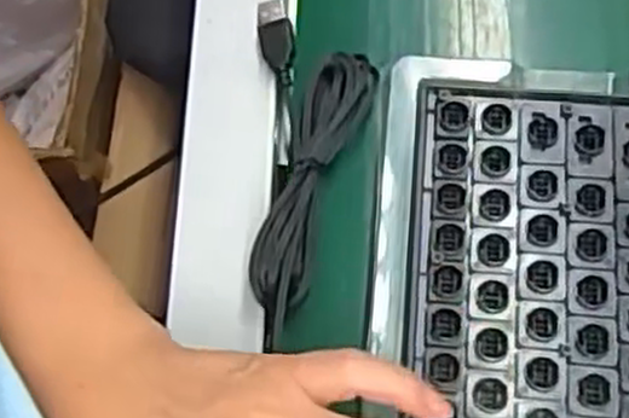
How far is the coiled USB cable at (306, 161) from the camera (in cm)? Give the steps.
Endpoints: (280, 0), (265, 341)
True size ≈ 14.5 cm
Size in the image = √((280 - 265)² + (341 - 0)²) = 341 px
Focal length ≈ 940 px
Distance from the camera = focal length · true size / size in the image = 940 · 14.5 / 341 = 40.0 cm
